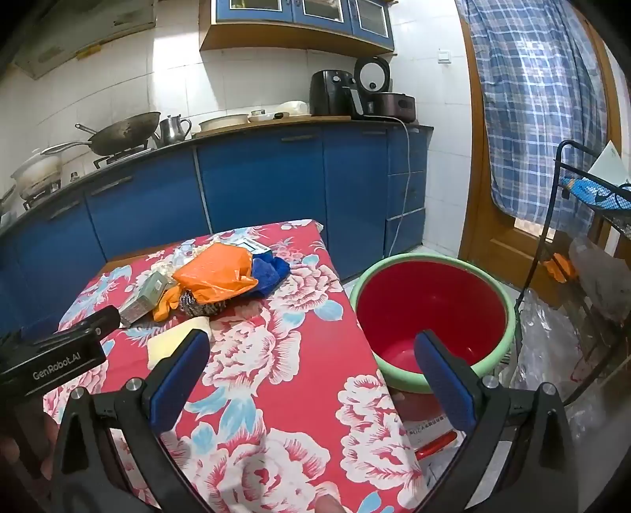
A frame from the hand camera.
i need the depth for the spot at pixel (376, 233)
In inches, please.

Maybe 48.3in.

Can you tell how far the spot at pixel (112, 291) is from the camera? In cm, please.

I'd say 36.3cm.

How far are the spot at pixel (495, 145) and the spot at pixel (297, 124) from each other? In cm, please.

About 98.6cm, straight-line.

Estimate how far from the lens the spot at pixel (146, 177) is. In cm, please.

It's 56.1cm away.

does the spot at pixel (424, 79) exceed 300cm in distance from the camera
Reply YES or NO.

NO

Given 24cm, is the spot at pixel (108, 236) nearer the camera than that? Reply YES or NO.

NO

